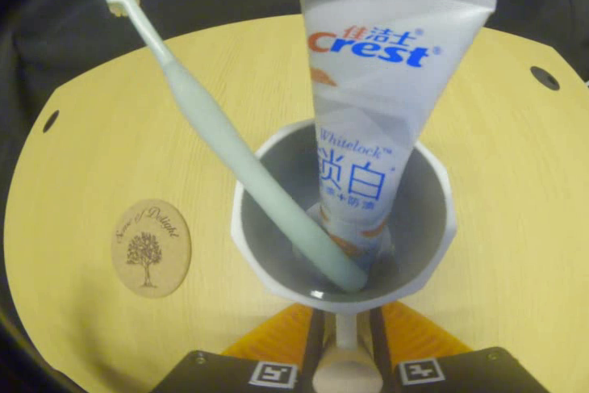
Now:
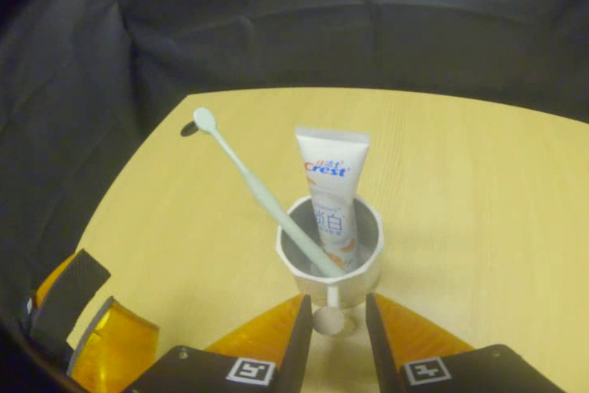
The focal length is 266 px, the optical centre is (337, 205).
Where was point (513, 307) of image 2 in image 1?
[528, 243]
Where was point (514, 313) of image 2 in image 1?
[532, 253]
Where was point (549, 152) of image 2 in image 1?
[501, 48]
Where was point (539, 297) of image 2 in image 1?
[554, 223]
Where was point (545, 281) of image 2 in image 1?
[554, 199]
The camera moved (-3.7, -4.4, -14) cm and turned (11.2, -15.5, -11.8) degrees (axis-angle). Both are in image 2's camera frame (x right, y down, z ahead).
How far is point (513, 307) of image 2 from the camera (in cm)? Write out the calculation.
In image 1: (528, 243)
Lens distortion: too large to triangulate
Depth by eye ≈ 25.7 cm
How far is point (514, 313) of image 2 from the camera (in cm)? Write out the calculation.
In image 1: (532, 253)
Lens distortion: too large to triangulate
Depth by eye ≈ 25.2 cm
